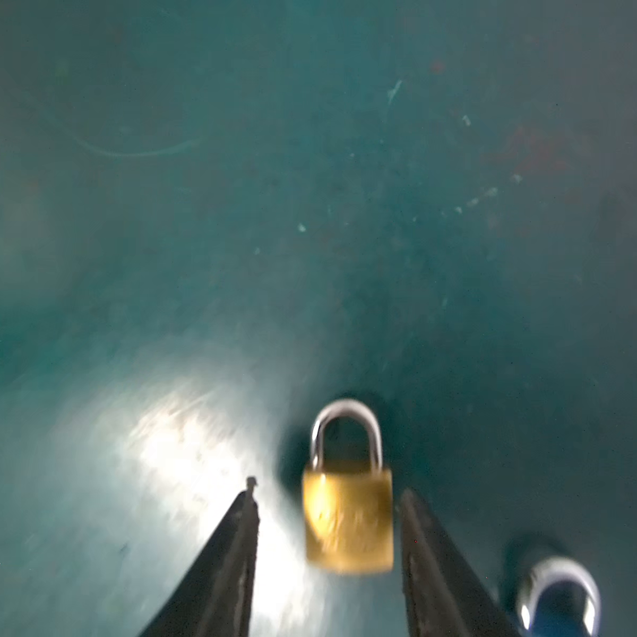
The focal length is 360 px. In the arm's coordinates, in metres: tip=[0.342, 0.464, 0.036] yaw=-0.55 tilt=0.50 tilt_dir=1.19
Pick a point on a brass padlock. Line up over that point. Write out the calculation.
Brass padlock: at (347, 494)
Where the gripper would land: (326, 503)
Offset right in the picture ≈ 0.006 m
Offset up in the picture ≈ 0.002 m
Picture right, in the arm's axes = (cos(yaw), sin(yaw)) = (cos(-0.55), sin(-0.55)) = (0.853, -0.523)
Picture up, in the arm's axes = (-sin(yaw), cos(yaw)) = (0.523, 0.853)
Move = offset right · picture right + offset up · picture up = 0.006 · (0.853, -0.523) + 0.002 · (0.523, 0.853) = (0.006, -0.001) m
Goal = tip + move = (0.342, 0.464) + (0.006, -0.001) = (0.348, 0.463) m
Distance to move = √(0.006² + (-0.001)²) = 0.006 m
Lined up to begin with (within 0.02 m)? 0.006 < 0.02, so yes
